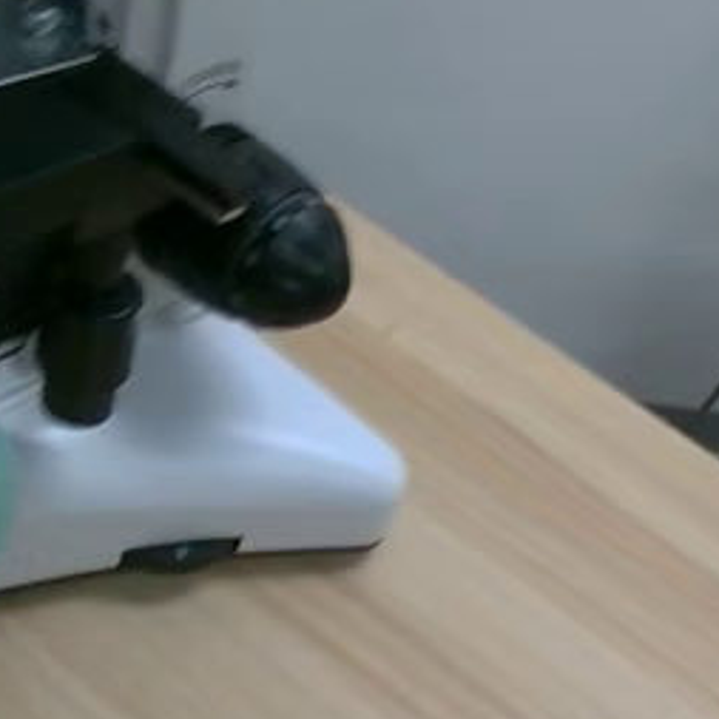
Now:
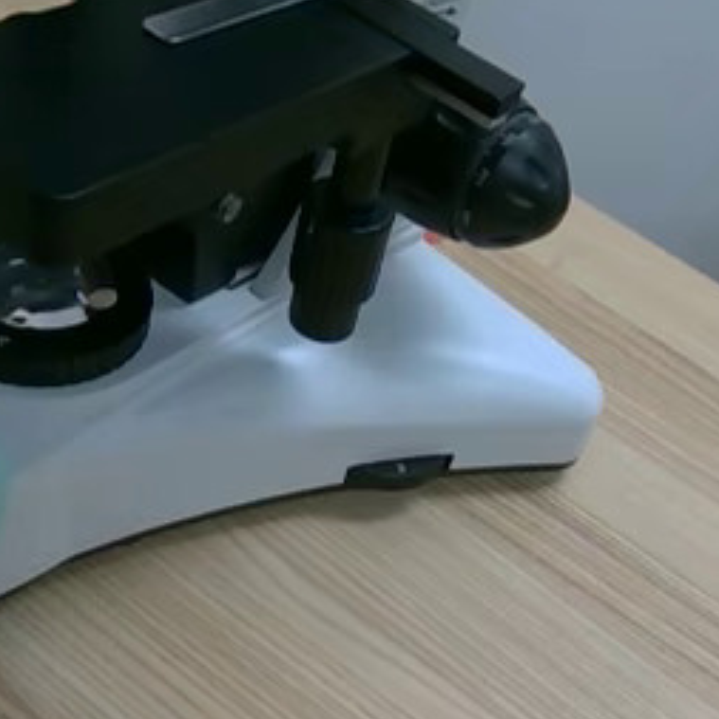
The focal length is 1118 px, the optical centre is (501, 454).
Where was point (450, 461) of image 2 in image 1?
[237, 544]
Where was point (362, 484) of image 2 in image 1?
[140, 567]
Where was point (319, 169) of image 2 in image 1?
[59, 252]
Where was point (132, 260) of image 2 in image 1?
out of view
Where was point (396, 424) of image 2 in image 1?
[173, 508]
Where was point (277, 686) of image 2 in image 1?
out of view
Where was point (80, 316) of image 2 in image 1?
out of view
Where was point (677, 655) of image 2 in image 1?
out of view
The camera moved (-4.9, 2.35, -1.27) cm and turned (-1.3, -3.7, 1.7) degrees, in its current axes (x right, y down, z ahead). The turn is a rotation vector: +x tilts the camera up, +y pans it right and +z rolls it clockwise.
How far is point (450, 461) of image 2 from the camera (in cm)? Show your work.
In image 1: (237, 544)
Lens distortion: small
With the camera's turn undone = (237, 544) rotated by (1.3, 3.7, -1.7) degrees = (315, 524)
Shift in x = 315 - 450 = -135 px
Pixels from centre = 315 - 501 = -186 px
Depth = (focal length × move right - pixels from centre × move ahead) / shift = (1118 × (-4.9) - (-186) × (-1.27)) / (-135) = (-5478.2 - 236.22) / (-135) = -5714.42 / (-135) = 42.3 cm
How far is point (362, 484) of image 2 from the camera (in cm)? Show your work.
In image 1: (140, 567)
Lens distortion: small
With the camera's turn undone = (140, 567) rotated by (1.3, 3.7, -1.7) degrees = (222, 549)
Shift in x = 222 - 362 = -140 px
Pixels from centre = 222 - 501 = -279 px
Depth = (focal length × move right - pixels from centre × move ahead) / shift = (1118 × (-4.9) - (-279) × (-1.27)) / (-140) = (-5478.2 - 354.33) / (-140) = -5832.53 / (-140) = 41.7 cm
